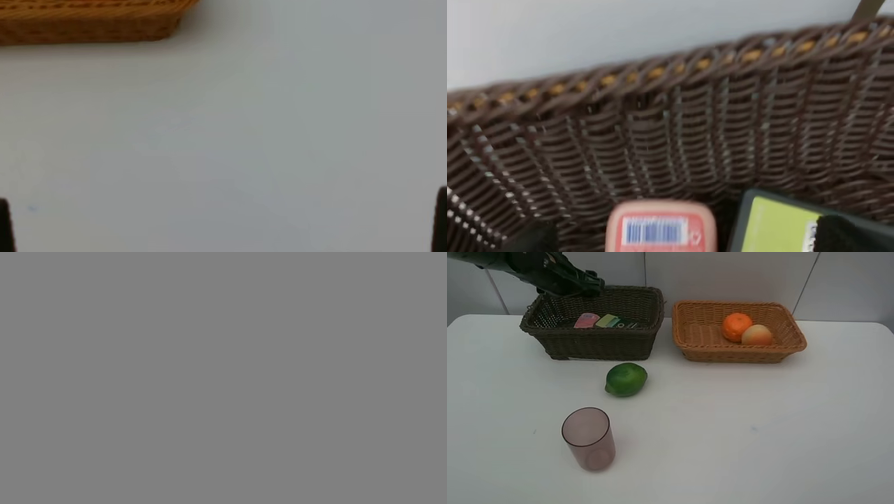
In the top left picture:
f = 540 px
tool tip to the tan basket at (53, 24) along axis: 39 centimetres
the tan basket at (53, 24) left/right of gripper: Left
